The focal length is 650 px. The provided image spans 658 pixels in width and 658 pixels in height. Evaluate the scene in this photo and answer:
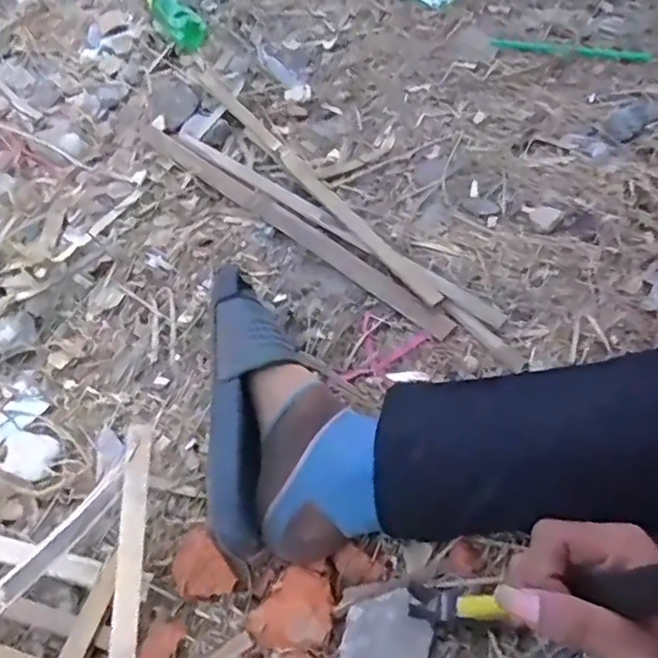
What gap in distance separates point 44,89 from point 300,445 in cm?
74.1

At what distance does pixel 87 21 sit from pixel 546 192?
811 millimetres

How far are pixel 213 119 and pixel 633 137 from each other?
529mm

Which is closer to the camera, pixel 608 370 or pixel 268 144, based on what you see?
pixel 608 370

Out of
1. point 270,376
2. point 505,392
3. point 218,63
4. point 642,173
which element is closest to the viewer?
point 505,392

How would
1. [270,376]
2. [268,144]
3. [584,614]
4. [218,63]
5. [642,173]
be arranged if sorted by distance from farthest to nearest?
[218,63] → [268,144] → [642,173] → [270,376] → [584,614]

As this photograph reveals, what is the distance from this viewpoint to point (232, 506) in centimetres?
49.4

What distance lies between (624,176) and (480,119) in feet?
0.62

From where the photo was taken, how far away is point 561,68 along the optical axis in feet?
2.79

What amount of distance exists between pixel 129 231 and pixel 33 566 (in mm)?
426

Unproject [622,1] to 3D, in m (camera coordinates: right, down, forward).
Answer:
(0.413, -0.462, 0.912)

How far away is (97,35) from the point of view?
1040 mm

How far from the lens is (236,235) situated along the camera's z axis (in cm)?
75.6

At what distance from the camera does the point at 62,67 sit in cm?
98.8

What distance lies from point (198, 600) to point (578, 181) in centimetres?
58.3

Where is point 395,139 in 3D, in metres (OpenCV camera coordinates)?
(0.086, -0.247, 0.838)

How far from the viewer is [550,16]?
926 millimetres

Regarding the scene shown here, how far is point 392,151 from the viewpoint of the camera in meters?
0.82

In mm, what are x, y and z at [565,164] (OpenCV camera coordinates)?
(271, -190, 745)

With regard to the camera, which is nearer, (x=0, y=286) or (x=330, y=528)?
(x=330, y=528)

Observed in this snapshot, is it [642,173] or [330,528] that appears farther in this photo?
[642,173]

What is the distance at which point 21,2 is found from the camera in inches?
43.52

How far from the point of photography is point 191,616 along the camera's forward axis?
51.6 centimetres
